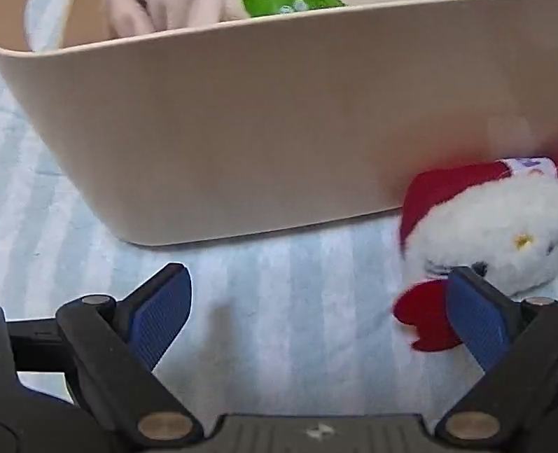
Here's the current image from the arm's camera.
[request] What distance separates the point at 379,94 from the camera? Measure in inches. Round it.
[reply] 6 in
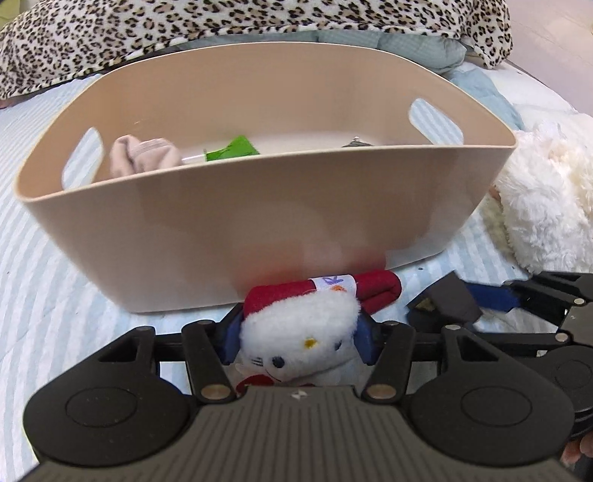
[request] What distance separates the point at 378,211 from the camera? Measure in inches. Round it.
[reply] 5 in
